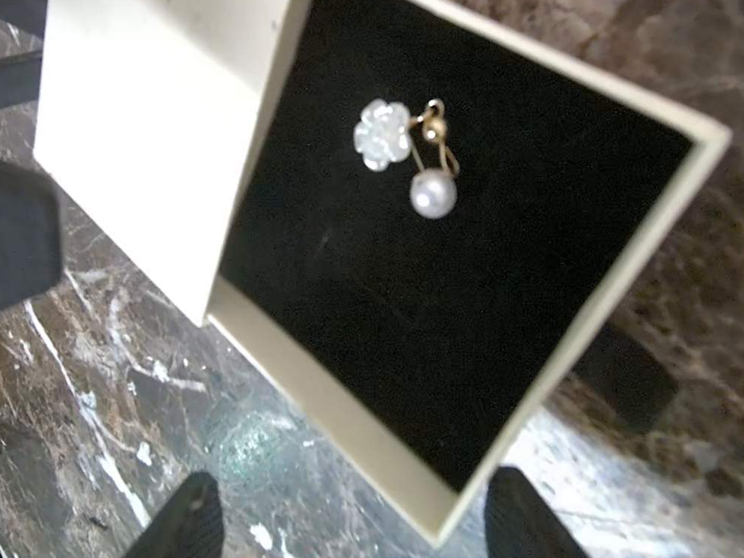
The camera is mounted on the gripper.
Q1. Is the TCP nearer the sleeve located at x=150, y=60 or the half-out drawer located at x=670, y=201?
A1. Closer one's the half-out drawer.

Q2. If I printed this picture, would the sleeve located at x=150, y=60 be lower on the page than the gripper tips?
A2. No.

